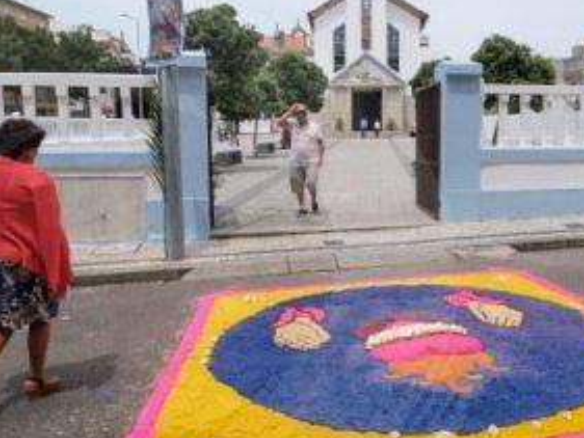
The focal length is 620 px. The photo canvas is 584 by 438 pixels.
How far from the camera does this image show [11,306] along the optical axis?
372 centimetres

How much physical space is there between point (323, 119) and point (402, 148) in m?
21.8

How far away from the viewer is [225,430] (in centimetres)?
333

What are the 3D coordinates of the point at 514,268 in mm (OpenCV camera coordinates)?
(2376, 526, 6427)

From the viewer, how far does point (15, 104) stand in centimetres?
909

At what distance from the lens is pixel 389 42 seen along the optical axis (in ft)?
191

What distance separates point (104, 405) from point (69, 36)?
40601 millimetres

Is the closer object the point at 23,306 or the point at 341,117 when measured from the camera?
the point at 23,306

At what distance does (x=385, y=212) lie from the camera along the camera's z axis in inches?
385

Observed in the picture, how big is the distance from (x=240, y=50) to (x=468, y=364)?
20.2m

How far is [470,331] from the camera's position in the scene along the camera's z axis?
178 inches

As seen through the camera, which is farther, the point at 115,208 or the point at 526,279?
the point at 115,208

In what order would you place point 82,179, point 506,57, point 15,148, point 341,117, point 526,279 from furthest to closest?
point 341,117 → point 506,57 → point 82,179 → point 526,279 → point 15,148

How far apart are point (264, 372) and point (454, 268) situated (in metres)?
3.12

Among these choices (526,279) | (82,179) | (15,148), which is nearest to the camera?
(15,148)

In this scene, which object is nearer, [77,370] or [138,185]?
[77,370]

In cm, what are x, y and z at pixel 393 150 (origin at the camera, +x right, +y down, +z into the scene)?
(497, -334, 2937)

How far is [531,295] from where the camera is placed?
17.7ft

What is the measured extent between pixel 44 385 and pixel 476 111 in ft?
21.4

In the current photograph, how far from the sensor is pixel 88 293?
21.2 feet

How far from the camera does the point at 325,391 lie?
370 centimetres

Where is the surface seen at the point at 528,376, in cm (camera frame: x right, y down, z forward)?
(145, 96, 370)

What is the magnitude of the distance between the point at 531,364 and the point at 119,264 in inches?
189
